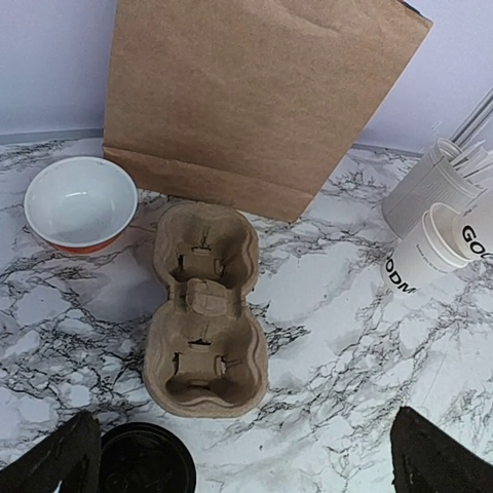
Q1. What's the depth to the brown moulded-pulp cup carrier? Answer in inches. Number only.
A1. 12.1

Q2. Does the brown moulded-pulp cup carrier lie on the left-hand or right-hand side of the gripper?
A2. left

